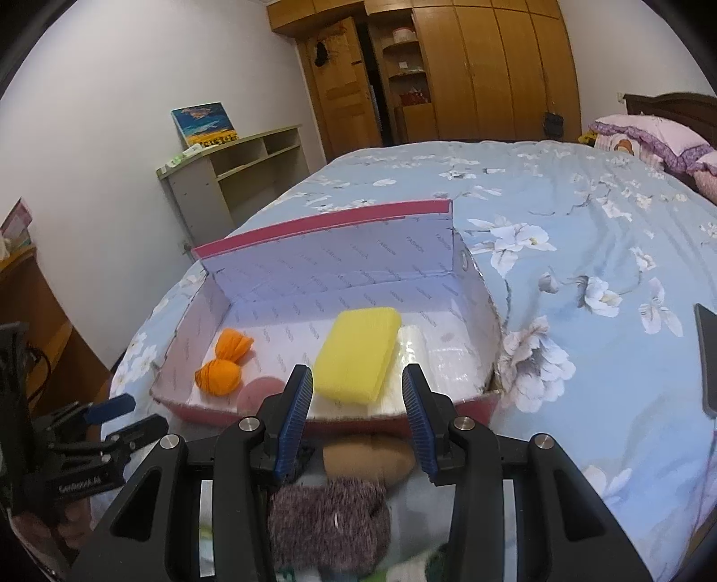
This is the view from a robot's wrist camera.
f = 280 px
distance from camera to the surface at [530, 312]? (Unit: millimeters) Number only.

204

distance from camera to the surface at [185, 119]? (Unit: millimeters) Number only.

1190

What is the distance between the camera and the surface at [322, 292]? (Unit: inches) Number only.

12.0

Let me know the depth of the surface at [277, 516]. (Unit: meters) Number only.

0.112

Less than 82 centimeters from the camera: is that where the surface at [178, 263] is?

No.

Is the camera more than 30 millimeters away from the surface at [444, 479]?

Yes.

